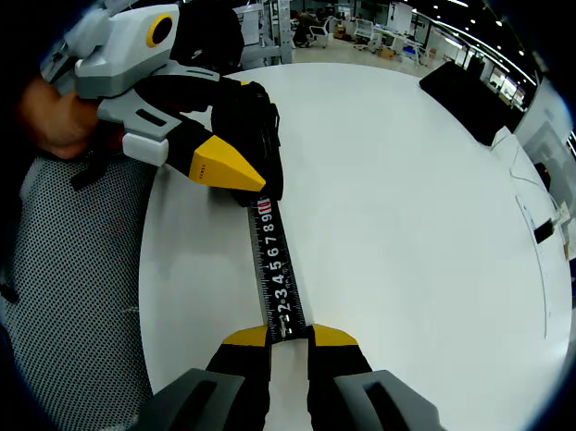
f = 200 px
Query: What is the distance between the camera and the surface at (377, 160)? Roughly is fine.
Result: 0.19 m.
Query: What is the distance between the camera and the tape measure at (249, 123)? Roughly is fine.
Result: 0.13 m.
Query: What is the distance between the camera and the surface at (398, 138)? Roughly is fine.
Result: 0.21 m.
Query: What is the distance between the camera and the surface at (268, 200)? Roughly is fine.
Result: 0.15 m.
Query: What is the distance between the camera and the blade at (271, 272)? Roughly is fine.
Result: 0.12 m.
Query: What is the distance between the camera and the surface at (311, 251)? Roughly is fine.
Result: 0.15 m.
